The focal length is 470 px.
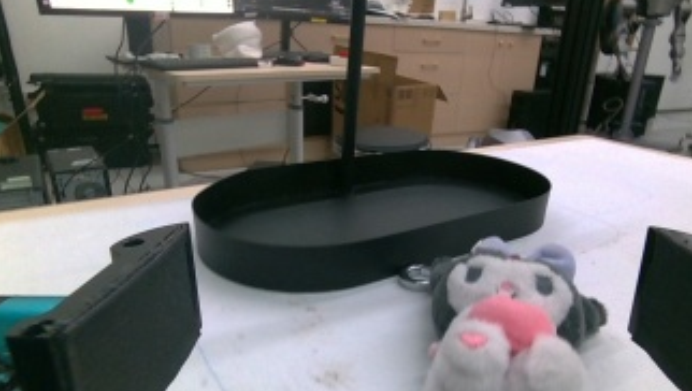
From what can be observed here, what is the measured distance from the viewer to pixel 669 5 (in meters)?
2.987

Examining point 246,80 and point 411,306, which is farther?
point 246,80

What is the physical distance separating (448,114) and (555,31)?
1.137 meters

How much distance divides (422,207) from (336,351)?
205mm

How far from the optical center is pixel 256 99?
2790 mm

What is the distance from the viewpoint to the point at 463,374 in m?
0.137

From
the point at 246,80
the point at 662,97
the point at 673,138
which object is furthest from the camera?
the point at 662,97

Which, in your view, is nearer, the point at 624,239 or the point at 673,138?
the point at 624,239

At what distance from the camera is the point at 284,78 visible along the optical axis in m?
1.521

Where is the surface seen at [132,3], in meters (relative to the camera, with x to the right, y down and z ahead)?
(-0.668, -0.602, 1.507)

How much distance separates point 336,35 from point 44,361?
2.619 m

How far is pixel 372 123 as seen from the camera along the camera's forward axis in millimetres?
2497

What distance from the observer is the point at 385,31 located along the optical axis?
277.7 cm

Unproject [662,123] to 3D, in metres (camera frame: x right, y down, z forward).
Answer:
(3.027, -0.690, 4.320)

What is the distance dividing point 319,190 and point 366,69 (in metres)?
1.528

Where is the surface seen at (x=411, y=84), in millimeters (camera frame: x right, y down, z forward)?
(336, -562, 2386)

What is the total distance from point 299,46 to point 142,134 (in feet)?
3.239

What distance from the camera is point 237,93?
2.748m

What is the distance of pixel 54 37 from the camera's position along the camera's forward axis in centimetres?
255.8

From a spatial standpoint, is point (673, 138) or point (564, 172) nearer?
point (564, 172)

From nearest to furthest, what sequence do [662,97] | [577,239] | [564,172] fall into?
[577,239], [564,172], [662,97]

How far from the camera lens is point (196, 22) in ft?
6.771

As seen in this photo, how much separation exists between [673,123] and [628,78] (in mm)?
1278
